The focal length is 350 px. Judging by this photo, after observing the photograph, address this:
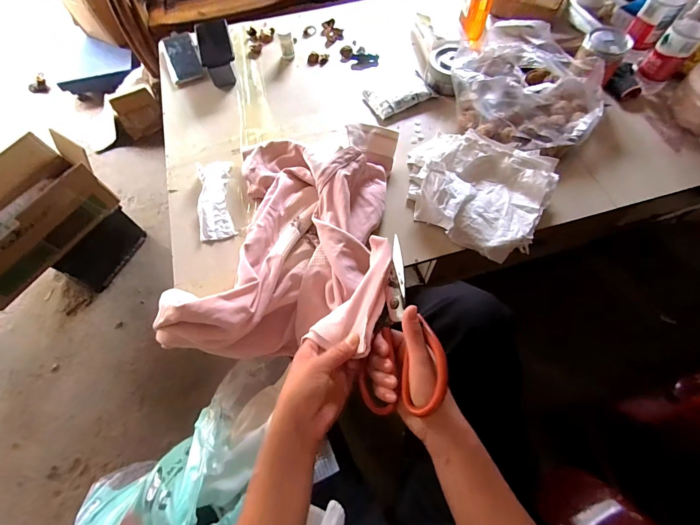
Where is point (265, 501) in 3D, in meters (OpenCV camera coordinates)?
(-0.081, 0.229, 0.331)

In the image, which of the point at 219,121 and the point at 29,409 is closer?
the point at 219,121

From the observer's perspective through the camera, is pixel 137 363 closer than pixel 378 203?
No

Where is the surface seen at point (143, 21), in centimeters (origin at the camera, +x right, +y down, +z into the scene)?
(-64.1, -74.8, 107.1)

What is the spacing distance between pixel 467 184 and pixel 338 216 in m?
0.240

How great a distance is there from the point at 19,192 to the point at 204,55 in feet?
1.958

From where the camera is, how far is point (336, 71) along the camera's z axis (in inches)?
31.07

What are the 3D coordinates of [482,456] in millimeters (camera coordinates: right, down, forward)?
(126, 185, 330)

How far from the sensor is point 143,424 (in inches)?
35.23

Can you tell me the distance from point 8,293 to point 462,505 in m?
1.075

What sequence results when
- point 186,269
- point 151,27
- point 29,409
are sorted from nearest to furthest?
point 186,269 → point 29,409 → point 151,27

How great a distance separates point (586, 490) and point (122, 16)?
1530mm

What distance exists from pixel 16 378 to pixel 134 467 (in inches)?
19.12

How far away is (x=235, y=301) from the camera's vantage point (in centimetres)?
51.7

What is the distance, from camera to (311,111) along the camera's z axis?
0.744 meters

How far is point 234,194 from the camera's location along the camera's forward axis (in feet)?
2.118

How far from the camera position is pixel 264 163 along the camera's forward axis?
64.6 cm

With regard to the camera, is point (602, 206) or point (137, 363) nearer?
point (602, 206)

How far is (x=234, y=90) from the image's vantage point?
0.771 meters

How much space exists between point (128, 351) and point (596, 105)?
1282mm

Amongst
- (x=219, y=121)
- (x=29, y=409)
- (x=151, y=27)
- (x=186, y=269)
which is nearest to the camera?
(x=186, y=269)

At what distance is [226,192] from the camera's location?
25.30 inches

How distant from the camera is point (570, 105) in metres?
0.687
